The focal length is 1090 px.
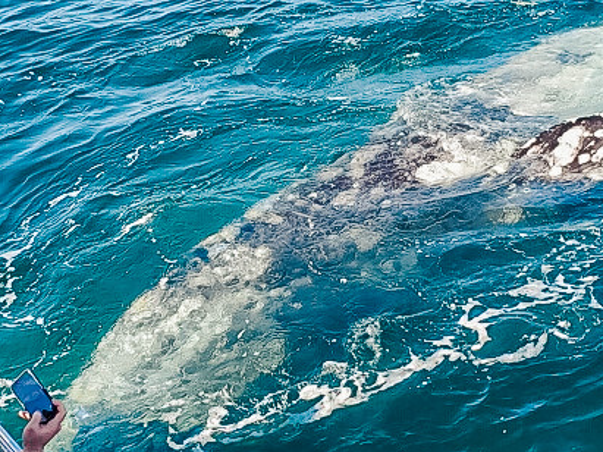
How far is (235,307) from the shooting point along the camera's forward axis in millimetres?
11286

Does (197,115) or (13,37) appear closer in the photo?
(197,115)

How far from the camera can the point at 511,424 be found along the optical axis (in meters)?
9.11

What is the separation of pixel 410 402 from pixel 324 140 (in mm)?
5579

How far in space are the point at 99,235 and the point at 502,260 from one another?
4.85 metres

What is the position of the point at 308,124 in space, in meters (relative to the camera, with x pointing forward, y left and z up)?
(14.89, -0.11, 1.40)

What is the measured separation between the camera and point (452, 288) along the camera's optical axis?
10.9m

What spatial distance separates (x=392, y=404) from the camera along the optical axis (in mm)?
9578

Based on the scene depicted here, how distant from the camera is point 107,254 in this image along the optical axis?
41.6 feet

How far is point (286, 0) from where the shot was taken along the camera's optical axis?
18.7 meters

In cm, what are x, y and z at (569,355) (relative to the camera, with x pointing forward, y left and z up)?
(975, -243, -117)

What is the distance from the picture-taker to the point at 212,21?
1828cm

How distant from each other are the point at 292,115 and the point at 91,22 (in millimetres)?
5722

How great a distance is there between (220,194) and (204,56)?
4.38 metres

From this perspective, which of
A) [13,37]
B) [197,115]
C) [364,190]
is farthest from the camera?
[13,37]

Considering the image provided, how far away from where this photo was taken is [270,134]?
581 inches

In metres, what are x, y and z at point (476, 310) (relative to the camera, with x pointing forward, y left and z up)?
(10.54, -1.70, -0.82)

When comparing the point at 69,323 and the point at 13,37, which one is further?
the point at 13,37

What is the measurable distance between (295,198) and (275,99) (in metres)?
2.99

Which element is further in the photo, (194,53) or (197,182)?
(194,53)

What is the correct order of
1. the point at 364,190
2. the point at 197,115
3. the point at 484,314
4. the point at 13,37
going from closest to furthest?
1. the point at 484,314
2. the point at 364,190
3. the point at 197,115
4. the point at 13,37

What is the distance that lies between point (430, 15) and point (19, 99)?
6.55 m

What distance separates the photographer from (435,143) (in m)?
13.7
